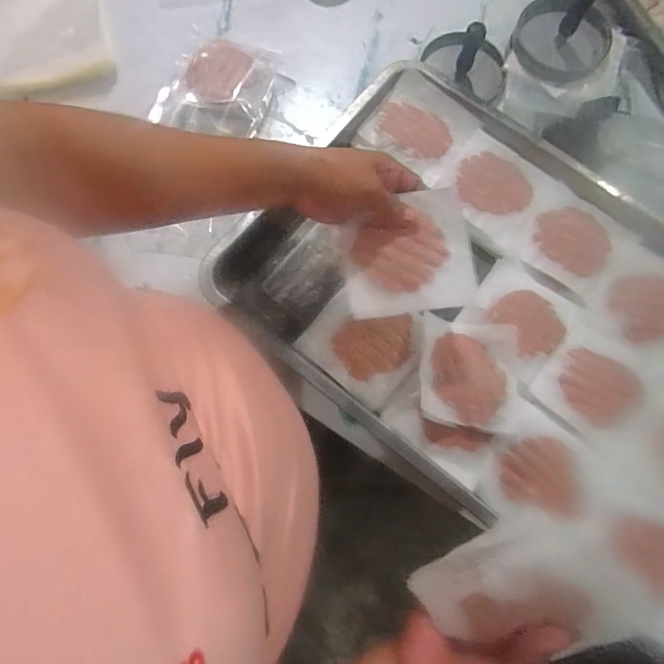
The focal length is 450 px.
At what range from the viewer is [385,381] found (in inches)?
18.20

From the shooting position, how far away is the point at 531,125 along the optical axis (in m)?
0.560

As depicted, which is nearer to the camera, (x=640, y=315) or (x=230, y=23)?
(x=640, y=315)

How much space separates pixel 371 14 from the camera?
2.022 feet

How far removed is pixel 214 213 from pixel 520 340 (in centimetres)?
33.7

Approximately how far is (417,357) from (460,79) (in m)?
0.377

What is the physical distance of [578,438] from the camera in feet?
1.491

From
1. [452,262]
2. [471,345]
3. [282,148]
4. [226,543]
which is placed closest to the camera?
[226,543]

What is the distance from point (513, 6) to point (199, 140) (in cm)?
55.1

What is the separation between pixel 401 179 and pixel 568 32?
1.227ft

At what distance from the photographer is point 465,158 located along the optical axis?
1.758ft

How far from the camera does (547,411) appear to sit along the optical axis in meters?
0.465

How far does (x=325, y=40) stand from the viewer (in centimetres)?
61.4

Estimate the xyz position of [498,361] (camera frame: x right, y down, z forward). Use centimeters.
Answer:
(17.5, 3.1, 47.5)

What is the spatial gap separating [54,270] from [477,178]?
476 millimetres

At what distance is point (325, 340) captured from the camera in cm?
47.8

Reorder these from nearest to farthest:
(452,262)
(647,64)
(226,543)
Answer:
(226,543) < (452,262) < (647,64)

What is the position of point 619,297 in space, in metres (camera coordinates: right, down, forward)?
(0.317, -0.038, 0.498)

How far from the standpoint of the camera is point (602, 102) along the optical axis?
21.78 inches

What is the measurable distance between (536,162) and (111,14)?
59.1 cm

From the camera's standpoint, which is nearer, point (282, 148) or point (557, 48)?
point (282, 148)

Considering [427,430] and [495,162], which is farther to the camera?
[495,162]

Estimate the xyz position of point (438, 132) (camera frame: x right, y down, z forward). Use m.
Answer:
(0.130, -0.245, 0.553)
